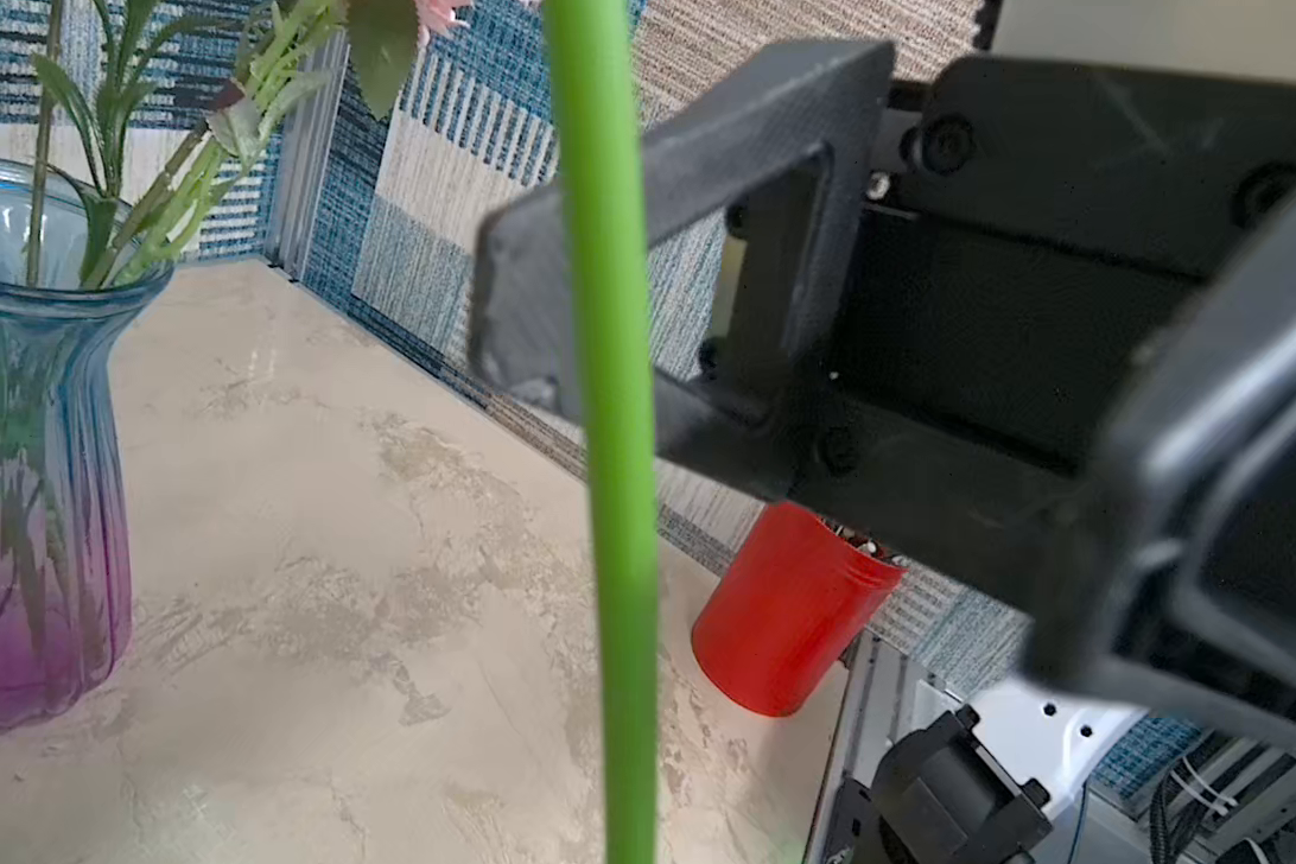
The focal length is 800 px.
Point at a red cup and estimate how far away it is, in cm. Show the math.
Pixel: (805, 590)
Edges: (725, 575), (843, 651)
Apparent size = sqrt((843 - 725)^2 + (651 - 575)^2) = 140 px
True size: about 10.2 cm
Depth = focal length * true size / apparent size = 800 * 10.2 / 140 = 58.3 cm
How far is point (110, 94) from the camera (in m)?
0.310
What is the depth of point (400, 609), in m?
0.548
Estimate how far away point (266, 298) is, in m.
0.786
